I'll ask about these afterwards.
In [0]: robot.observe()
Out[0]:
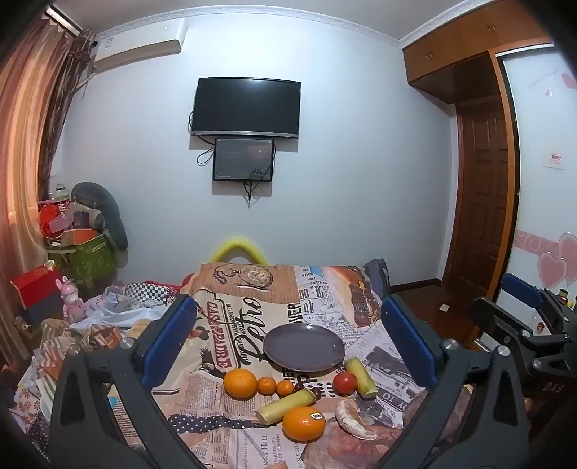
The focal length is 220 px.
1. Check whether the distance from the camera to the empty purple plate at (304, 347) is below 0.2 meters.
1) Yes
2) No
2
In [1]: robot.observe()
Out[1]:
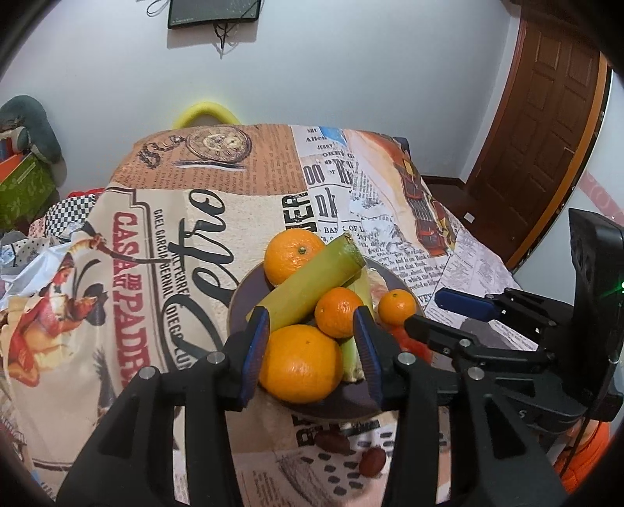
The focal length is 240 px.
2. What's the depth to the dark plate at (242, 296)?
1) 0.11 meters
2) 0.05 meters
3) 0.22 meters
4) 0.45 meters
3
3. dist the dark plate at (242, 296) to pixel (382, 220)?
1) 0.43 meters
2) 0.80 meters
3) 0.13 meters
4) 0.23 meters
4
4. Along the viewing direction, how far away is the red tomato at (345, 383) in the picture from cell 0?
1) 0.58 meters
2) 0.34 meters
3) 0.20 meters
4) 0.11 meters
2
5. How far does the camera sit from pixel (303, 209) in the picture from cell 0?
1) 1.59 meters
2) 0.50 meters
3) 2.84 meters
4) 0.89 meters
1
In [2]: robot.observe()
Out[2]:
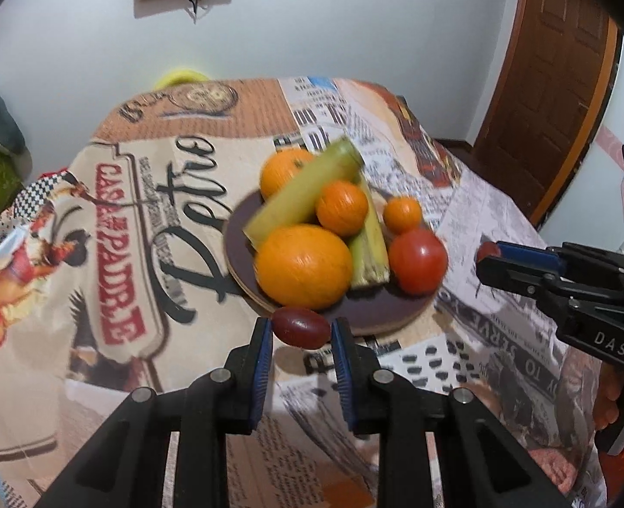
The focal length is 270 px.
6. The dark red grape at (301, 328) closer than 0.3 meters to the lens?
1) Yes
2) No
1
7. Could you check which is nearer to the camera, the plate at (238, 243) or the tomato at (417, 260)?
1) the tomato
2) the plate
1
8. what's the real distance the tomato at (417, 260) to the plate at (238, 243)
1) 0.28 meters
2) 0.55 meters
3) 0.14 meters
3
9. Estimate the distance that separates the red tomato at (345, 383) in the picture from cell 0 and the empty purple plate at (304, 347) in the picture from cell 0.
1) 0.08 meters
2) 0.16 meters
2
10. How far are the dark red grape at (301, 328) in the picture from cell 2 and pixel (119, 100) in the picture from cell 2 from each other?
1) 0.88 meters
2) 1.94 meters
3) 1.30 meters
3
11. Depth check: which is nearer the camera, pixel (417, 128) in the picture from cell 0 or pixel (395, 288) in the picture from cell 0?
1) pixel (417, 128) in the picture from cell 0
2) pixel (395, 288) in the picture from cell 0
1
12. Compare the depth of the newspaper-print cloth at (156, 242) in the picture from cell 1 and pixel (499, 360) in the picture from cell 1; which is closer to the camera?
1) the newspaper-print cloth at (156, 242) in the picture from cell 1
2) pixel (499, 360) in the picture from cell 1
2
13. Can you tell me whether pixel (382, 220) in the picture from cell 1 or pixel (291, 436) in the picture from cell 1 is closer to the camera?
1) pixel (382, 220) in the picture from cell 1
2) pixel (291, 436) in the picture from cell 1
2
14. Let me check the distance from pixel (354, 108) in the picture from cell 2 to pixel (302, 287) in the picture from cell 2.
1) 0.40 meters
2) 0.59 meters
1
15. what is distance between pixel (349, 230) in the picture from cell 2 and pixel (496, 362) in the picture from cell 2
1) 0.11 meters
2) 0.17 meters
2
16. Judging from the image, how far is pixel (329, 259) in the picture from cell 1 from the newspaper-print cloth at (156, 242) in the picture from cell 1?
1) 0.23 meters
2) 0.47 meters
1
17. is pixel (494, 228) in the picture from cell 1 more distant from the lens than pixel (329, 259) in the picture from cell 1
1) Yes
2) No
1
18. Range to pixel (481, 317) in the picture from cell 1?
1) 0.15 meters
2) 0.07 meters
1
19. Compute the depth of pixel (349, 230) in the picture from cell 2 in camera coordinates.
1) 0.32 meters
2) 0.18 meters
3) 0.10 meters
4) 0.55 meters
2
